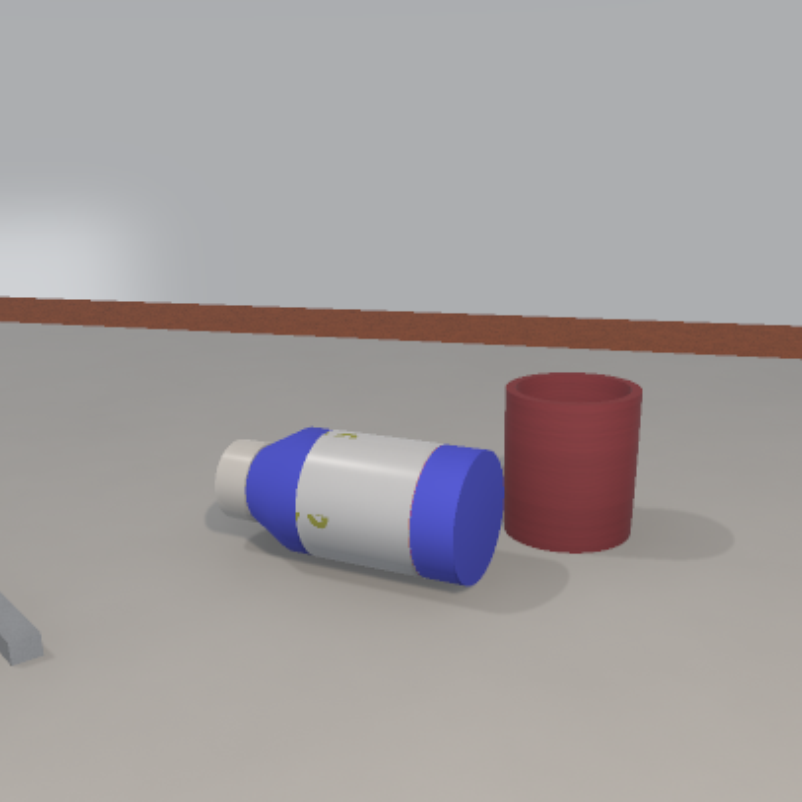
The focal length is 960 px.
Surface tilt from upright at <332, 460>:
53°
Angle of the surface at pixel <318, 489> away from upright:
25°
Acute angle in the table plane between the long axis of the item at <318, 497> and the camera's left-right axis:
26°
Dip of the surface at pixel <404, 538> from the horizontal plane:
86°
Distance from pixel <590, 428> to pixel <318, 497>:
96 mm
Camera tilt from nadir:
75°
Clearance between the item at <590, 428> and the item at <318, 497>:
13 mm
